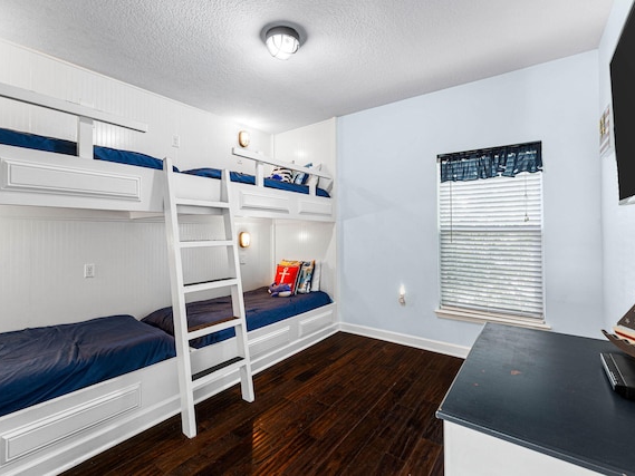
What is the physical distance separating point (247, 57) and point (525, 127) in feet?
8.08

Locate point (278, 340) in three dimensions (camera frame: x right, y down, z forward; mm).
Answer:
(-386, 995, 3001)

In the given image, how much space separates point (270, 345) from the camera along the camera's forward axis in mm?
2916

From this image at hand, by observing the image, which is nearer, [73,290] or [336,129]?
[73,290]

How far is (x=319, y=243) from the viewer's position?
403cm

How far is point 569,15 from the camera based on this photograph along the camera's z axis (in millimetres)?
2135

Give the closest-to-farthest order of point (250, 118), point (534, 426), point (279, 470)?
point (534, 426) < point (279, 470) < point (250, 118)

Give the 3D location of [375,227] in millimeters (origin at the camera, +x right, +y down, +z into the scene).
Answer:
(660, -116, 3613)

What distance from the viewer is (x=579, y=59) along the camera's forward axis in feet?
8.47

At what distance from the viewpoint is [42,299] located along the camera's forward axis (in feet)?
7.74

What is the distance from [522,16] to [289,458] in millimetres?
3140

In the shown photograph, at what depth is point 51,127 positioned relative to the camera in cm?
243

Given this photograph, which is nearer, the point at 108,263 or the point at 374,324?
the point at 108,263

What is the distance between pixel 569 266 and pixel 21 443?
3.79 meters

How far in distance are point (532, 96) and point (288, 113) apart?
240 centimetres

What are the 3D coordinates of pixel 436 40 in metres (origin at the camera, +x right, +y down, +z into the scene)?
(0.90, -1.49, 2.39)

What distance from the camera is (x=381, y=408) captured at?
87.6 inches

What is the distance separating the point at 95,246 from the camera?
8.67ft

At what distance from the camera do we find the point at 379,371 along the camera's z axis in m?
2.80

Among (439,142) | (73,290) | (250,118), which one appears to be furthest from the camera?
(250,118)

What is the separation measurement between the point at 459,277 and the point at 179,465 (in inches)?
109

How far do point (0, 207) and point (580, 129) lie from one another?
4333mm

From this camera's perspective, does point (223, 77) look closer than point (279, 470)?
No
